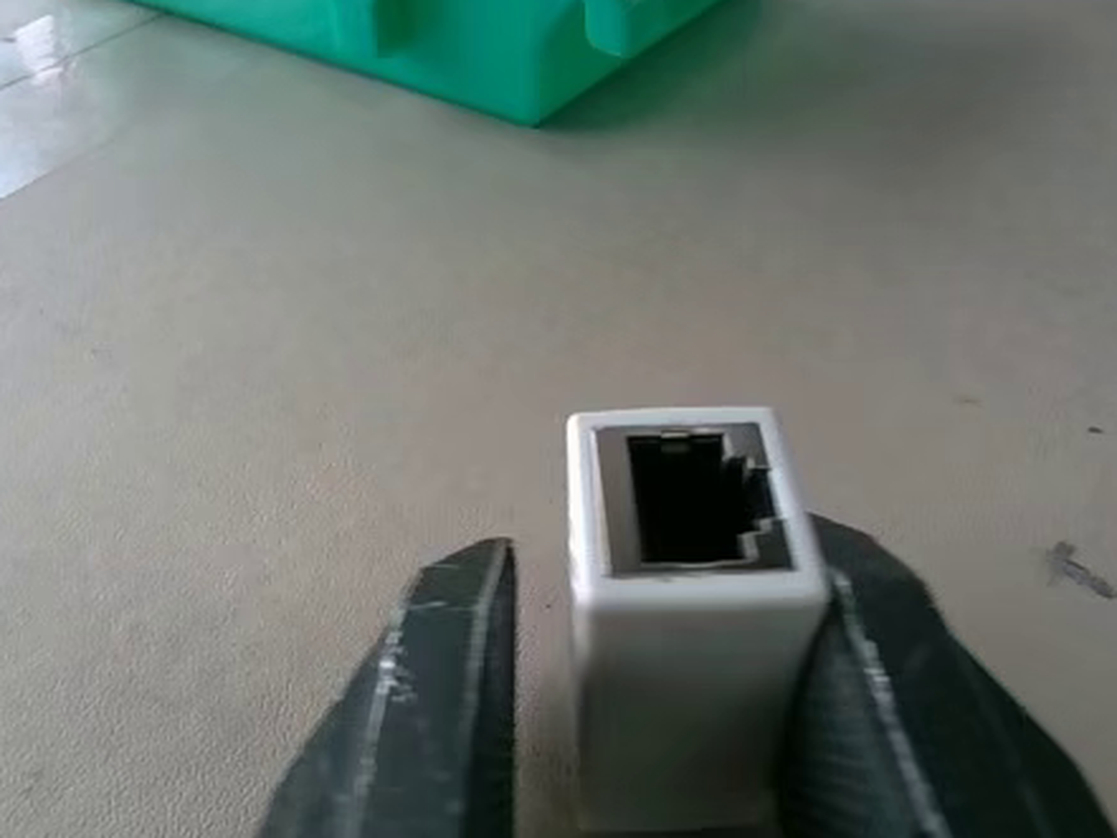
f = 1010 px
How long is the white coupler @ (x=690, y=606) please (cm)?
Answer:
3.8
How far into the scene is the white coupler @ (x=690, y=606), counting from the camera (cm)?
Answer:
7.7
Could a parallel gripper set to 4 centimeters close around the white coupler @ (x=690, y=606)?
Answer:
Yes
